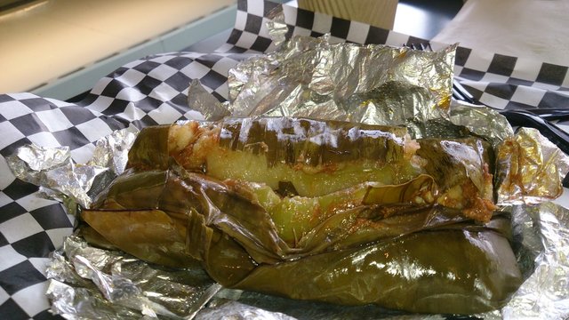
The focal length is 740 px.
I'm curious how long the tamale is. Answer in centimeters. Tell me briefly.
16.0 centimeters, roughly.
